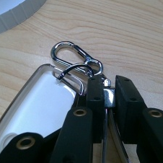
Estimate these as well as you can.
Taking the spot at (95, 71) as the closer one, how much farther is the silver carabiner clip @ (67, 54) in cm? Just the number.
3.0
Taking the spot at (53, 112) as the closer one, how much farther is the spot at (88, 22) in cm? Just the number.
5.4
Taking the spot at (128, 134) as the closer one, how much farther is the spot at (9, 133) in cm? Just the number.
2.7
